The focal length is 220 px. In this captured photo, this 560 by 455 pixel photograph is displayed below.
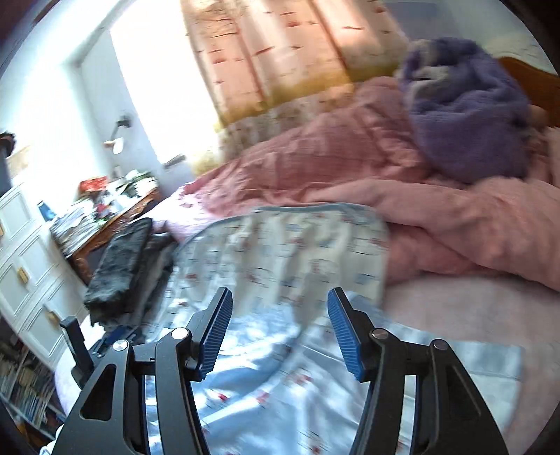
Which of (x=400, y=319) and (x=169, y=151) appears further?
(x=169, y=151)

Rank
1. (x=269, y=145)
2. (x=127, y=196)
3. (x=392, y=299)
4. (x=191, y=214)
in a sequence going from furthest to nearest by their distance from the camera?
(x=127, y=196), (x=269, y=145), (x=191, y=214), (x=392, y=299)

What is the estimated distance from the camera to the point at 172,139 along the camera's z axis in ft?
4.187

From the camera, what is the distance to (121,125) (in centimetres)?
120.1

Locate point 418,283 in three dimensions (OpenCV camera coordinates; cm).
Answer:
(20.4, 7.1, 26.5)

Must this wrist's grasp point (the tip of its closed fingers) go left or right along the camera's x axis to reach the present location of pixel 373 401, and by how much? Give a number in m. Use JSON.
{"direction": "right", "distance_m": 0.025}

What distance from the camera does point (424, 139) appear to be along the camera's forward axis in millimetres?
368

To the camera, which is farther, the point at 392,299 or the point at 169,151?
the point at 169,151

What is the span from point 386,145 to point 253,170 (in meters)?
0.398

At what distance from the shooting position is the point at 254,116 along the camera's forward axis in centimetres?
109.1

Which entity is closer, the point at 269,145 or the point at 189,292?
the point at 189,292

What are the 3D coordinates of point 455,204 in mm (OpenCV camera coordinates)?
(249, -43, 227)

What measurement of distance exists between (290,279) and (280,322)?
73 millimetres

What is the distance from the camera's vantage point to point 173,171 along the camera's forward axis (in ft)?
4.680

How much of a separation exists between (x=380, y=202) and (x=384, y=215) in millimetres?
22

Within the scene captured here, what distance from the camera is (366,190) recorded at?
1.111 feet

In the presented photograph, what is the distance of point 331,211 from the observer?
0.370m

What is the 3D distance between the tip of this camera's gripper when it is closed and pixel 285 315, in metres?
0.172

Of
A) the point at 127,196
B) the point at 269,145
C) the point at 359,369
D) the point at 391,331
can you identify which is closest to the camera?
the point at 359,369

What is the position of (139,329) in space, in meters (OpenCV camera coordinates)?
(-0.292, 0.196, 0.347)

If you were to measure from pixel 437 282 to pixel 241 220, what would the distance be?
0.375 m

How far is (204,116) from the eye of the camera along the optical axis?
1.083 meters

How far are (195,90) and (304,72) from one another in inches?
25.29

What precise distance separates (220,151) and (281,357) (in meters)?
1.220

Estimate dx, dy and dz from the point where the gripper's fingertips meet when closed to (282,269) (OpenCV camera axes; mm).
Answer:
(3, 17, 210)

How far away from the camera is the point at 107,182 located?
1.319 meters

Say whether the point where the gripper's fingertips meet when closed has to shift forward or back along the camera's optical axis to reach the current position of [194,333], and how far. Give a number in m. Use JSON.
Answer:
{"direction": "back", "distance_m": 0.056}
